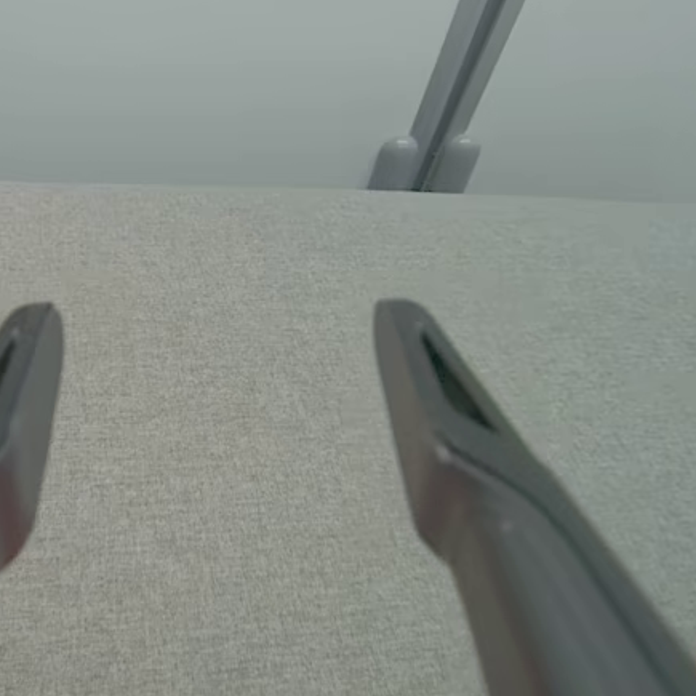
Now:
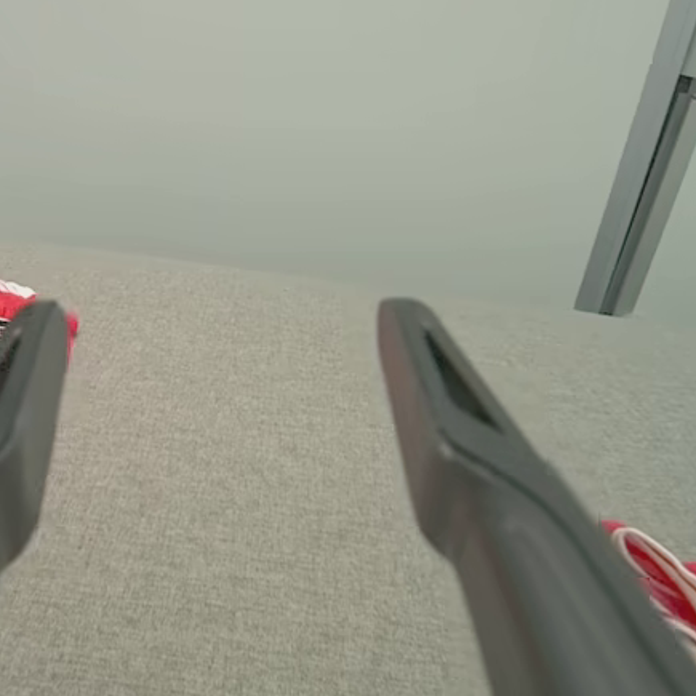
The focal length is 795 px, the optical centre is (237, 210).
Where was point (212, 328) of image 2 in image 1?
hidden
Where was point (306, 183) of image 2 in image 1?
[123, 24]
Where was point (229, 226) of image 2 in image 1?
[35, 79]
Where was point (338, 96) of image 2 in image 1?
out of view
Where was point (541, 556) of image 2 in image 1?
on the gripper
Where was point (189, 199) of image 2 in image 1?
out of view
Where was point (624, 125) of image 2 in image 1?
out of view
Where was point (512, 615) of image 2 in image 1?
on the gripper
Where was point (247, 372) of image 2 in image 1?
[108, 407]
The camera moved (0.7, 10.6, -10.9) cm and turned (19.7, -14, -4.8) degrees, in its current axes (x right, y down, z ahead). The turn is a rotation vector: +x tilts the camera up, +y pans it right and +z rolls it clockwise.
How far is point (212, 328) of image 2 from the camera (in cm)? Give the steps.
Same point in image 1: hidden, so can't triangulate
Depth by eye ≈ 43.2 cm
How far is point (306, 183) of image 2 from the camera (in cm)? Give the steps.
Same point in image 1: (123, 24)
Lens distortion: small
Corrected for the turn = (123, 24) rotated by (-19.7, 14, 4.8) degrees = (324, 302)
Shift in y = 302 − 183 = 119 px
Pixels from centre = 302 − 210 = 92 px
Depth = (focal length × move down − pixels from centre × move ahead) ÷ shift = (795 × 10.6 − 92 × (-10.9)) ÷ 119 = (8427 − (-1002.8)) ÷ 119 = 9429.8 ÷ 119 = 79.2 cm
